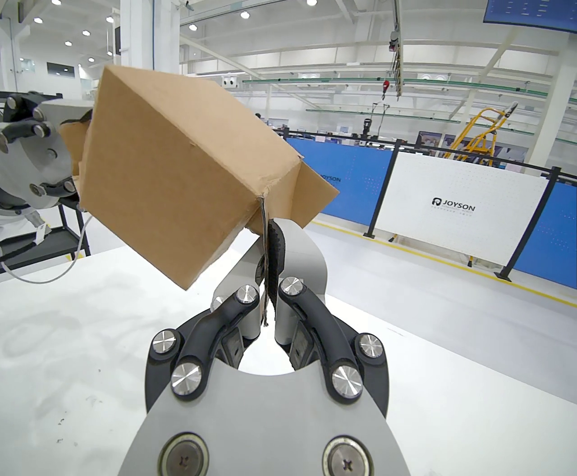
> Depth reading at the point at (481, 331), in m? Digits only.
1.34
> Looking at this photo, what's the depth of the point at (344, 108), in m? Digits only.
4.98
> Is the distance from the camera to the point at (381, 256) greater than the distance to the point at (416, 290)? (yes/no)
Yes.
